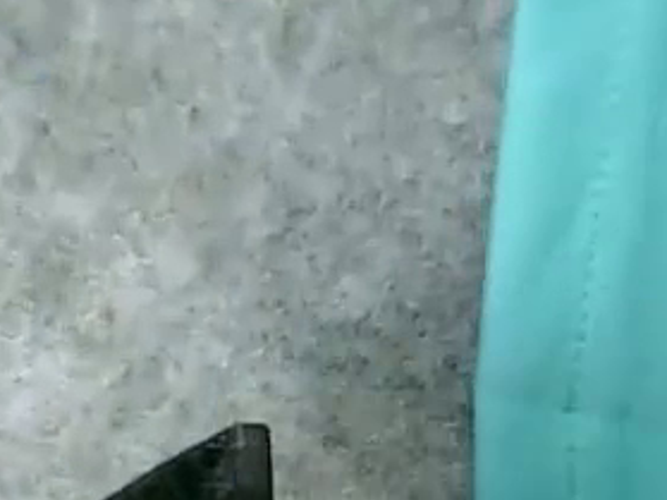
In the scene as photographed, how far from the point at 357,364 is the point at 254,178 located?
27 millimetres

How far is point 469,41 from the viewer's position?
128 millimetres

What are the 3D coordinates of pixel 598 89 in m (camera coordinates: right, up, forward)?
(0.031, 0.019, 0.128)

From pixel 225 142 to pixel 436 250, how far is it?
0.029 meters

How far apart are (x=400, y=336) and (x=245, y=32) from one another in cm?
4.2

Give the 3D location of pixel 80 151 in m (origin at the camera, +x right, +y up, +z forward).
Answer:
(-0.030, 0.012, 0.130)

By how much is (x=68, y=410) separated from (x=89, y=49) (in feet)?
0.149

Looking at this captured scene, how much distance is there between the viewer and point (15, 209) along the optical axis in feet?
0.431

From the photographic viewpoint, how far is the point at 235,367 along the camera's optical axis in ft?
0.448

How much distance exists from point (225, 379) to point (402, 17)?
49 millimetres

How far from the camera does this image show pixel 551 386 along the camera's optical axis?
0.133 m

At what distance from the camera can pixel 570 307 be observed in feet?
0.429

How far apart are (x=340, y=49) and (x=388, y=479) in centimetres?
5.5

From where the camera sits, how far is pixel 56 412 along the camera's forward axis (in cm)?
13.7

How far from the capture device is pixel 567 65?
0.421ft

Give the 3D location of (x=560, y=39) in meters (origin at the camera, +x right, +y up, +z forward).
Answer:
(0.026, 0.024, 0.128)

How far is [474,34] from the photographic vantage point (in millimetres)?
128

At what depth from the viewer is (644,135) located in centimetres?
12.7
